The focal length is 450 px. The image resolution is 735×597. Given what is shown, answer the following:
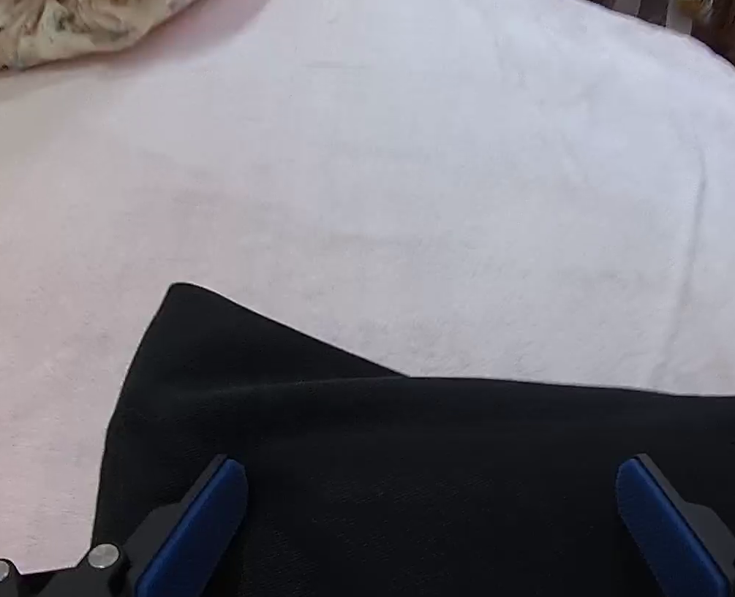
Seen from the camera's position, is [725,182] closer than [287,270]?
No

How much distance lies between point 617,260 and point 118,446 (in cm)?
26.8

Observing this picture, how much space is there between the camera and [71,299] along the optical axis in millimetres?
183

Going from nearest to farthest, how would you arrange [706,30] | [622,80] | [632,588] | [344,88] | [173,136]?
[632,588]
[173,136]
[344,88]
[622,80]
[706,30]

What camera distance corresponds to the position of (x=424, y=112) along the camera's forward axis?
316mm

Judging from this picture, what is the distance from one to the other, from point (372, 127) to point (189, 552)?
27.9 centimetres

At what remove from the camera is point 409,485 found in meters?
0.110

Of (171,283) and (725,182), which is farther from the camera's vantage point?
(725,182)

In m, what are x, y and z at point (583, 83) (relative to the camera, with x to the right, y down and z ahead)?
(0.228, -0.246, 0.418)

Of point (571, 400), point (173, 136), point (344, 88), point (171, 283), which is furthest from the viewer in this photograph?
point (344, 88)

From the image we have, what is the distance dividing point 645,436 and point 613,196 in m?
0.219

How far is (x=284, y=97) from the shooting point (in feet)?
1.017

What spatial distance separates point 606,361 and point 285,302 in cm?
15.4

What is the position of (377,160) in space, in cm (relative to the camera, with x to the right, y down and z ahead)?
(0.5, -8.6, 27.0)

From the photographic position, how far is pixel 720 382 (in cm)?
19.2

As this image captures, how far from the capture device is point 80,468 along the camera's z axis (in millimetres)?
137

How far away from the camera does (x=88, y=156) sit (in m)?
0.251

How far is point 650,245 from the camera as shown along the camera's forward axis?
0.257 metres

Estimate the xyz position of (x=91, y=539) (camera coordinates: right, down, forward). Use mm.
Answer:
(-103, 81, 121)

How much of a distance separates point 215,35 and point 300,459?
1.444ft

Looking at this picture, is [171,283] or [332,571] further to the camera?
[171,283]

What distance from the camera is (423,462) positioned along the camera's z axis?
0.374 feet

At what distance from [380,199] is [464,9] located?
467mm
